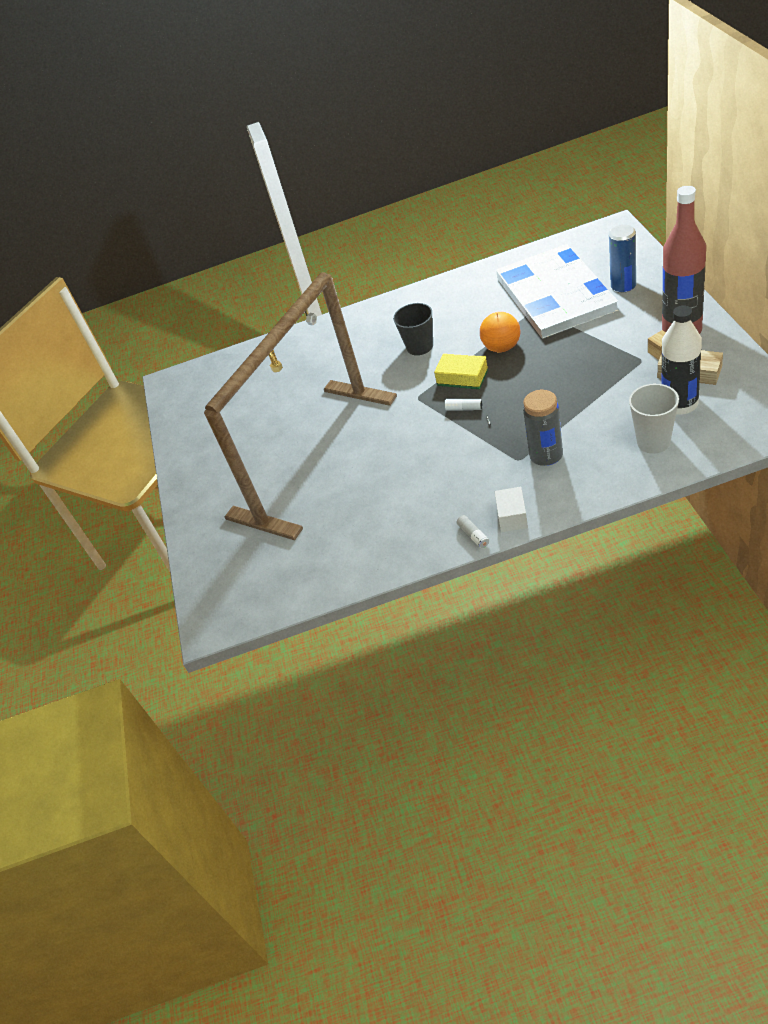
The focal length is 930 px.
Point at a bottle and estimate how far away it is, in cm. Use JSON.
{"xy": [684, 263], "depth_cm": 168.5}
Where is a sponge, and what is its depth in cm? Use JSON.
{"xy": [461, 371], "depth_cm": 183.3}
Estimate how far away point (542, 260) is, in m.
2.045
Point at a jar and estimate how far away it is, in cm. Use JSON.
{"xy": [543, 427], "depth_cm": 159.2}
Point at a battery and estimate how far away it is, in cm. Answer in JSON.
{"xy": [472, 531], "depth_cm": 157.7}
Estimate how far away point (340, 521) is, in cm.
168.5
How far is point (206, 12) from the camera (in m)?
3.452
